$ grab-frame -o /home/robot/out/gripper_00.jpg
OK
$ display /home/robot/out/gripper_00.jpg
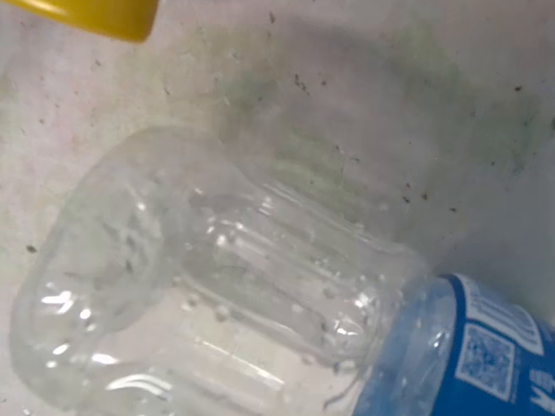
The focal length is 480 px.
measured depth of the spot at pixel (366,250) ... 5.5 inches
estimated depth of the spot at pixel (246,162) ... 5.6 inches
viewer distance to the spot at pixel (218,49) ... 5.5 inches
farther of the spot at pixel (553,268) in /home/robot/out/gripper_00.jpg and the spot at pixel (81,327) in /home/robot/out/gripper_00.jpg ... the spot at pixel (81,327) in /home/robot/out/gripper_00.jpg
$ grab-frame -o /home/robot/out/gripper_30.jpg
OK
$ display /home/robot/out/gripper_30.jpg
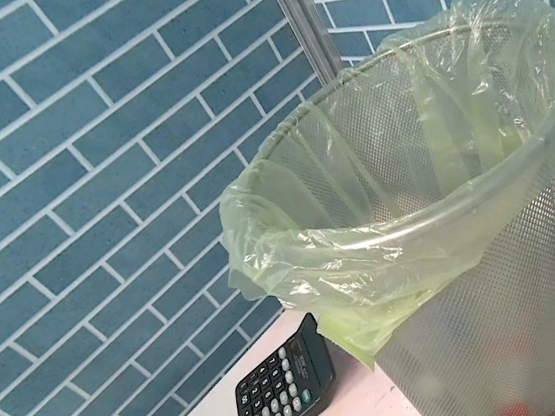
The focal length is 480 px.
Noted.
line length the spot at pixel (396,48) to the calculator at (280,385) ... 15.5 inches
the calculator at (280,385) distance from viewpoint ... 23.8 inches
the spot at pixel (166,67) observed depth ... 26.2 inches
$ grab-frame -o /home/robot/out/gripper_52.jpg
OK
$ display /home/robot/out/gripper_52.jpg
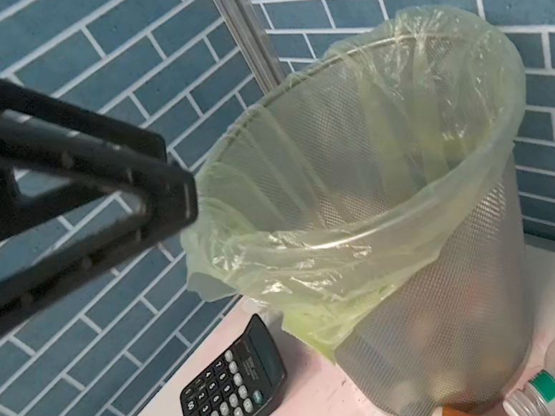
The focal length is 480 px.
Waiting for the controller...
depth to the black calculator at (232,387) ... 24.1 inches
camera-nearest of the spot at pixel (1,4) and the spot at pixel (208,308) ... the spot at pixel (1,4)
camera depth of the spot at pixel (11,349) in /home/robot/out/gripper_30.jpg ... 25.3 inches
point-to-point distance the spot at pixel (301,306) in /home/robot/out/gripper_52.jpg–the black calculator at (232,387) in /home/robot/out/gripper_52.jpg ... 13.8 inches
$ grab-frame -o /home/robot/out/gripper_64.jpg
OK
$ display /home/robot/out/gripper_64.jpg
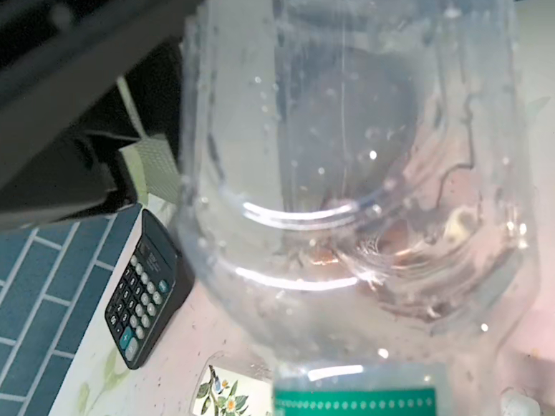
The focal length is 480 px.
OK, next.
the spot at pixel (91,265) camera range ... 30.5 inches
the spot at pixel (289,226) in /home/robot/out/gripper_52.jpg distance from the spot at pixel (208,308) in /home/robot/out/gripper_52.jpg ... 13.9 inches
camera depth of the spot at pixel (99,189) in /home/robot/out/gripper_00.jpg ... 6.0 inches
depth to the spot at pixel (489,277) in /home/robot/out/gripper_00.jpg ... 5.3 inches
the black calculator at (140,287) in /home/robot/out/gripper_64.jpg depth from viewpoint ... 24.3 inches
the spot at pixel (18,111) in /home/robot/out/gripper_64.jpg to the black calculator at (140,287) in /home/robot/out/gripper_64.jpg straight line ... 22.2 inches
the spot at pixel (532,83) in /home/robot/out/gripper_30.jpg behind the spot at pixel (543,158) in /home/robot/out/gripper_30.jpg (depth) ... 4.1 inches
